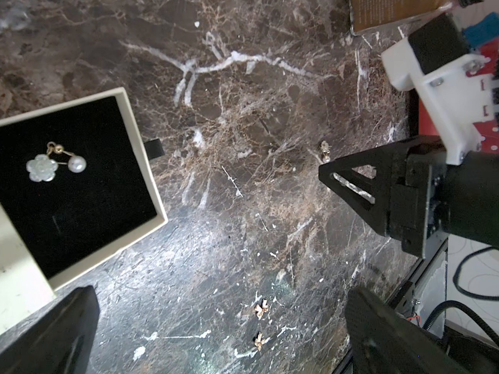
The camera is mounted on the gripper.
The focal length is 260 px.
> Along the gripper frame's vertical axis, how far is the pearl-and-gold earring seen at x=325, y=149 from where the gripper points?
Down: 1.4 inches
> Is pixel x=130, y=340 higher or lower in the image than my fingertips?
Lower
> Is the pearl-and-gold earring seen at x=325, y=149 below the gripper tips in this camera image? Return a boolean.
False
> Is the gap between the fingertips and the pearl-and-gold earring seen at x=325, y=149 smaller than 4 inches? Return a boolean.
False
